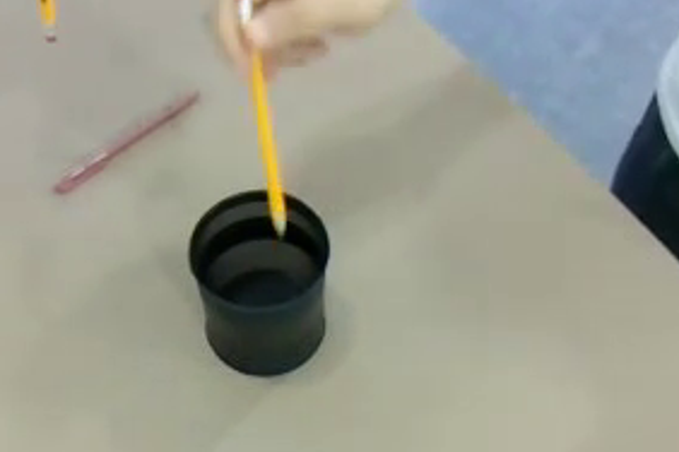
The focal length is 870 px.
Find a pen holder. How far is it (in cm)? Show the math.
Pixel: (261, 280)
Endpoints: (260, 191), (260, 376)
Span in the image = 376 - 191 = 185 px
Physical span ≈ 12.0 cm
Distance from the camera = focal length × physical span / span in the image = 870 × 12.0 / 185 = 56.4 cm
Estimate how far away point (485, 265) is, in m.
0.61
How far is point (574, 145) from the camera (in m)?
1.82
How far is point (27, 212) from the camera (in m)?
0.65
